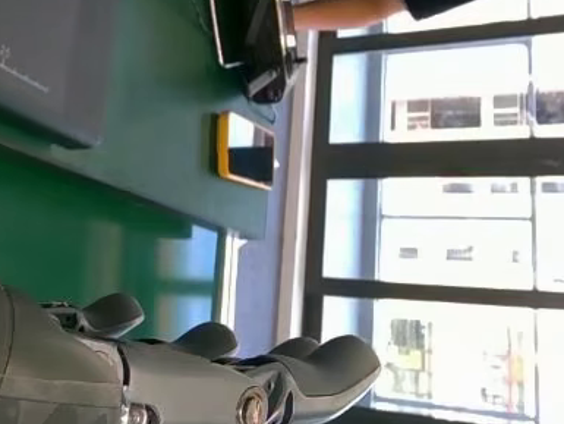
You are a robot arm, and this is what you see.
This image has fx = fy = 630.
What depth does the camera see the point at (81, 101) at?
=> 40.1 centimetres
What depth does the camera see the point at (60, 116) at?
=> 38.2 centimetres
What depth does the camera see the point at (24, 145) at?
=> 39.3 centimetres
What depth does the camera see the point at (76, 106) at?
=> 39.7 centimetres
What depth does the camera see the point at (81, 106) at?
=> 40.1 centimetres
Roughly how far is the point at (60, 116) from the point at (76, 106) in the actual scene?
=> 1.8 centimetres
